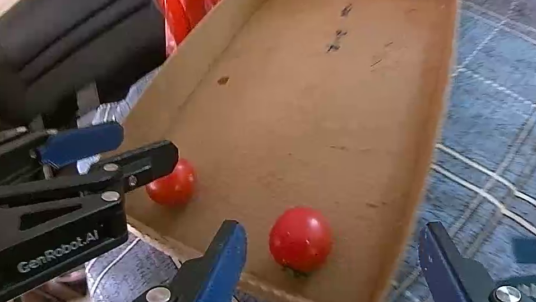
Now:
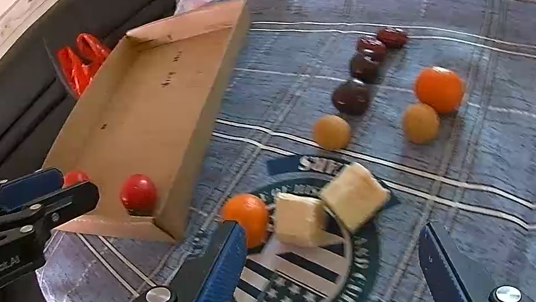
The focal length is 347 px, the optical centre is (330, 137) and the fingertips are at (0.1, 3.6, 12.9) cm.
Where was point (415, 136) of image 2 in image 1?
out of view
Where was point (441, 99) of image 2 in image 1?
out of view
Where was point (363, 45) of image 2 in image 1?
out of view
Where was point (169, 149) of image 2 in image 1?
[347, 157]
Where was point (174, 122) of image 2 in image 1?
[355, 114]
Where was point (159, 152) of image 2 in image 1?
[328, 156]
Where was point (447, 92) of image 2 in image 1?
out of view
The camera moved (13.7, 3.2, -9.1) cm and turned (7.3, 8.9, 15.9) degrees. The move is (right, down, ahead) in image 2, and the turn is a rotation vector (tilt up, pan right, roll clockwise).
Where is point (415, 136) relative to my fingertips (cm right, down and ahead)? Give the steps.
Same point in image 1: out of view, so can't triangulate
Depth by eye ≈ 23.0 cm
Right of the camera ≈ 5.8 cm
Down from the camera ≈ -0.1 cm
From the fingertips = (right, down, depth) - fingertips = (5.8, -0.1, 23.0) - (0.1, 3.6, 12.9) = (5.7, -3.7, 10.1) cm
Would the fingertips close on that exact spot? no
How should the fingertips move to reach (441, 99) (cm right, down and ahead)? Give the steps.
Same point in image 1: out of view, so can't triangulate
Depth by eye ≈ 23.1 cm
Right of the camera ≈ 7.7 cm
Down from the camera ≈ -2.6 cm
From the fingertips = (right, down, depth) - fingertips = (7.7, -2.6, 23.1) - (0.1, 3.6, 12.9) = (7.6, -6.2, 10.2) cm
Would the fingertips close on that exact spot? no
